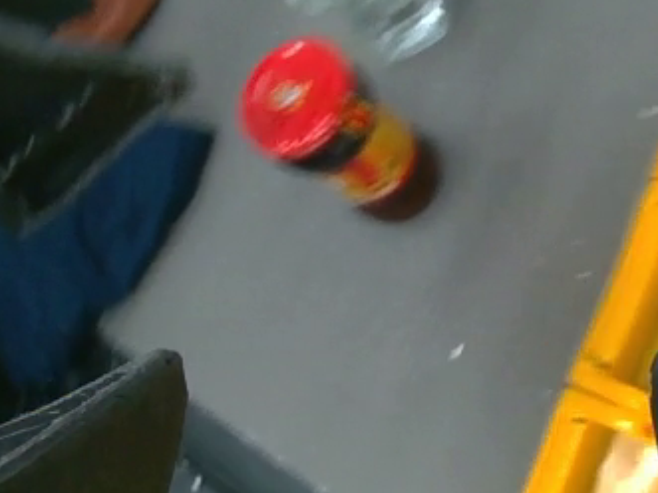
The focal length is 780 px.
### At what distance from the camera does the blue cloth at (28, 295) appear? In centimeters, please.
Roughly 56.1 centimeters.

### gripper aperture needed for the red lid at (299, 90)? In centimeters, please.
Maybe 6.3 centimeters.

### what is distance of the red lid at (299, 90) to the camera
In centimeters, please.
Roughly 40.1 centimeters from the viewpoint.

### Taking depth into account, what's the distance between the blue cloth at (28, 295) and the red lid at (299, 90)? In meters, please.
Roughly 0.298 meters in a straight line.

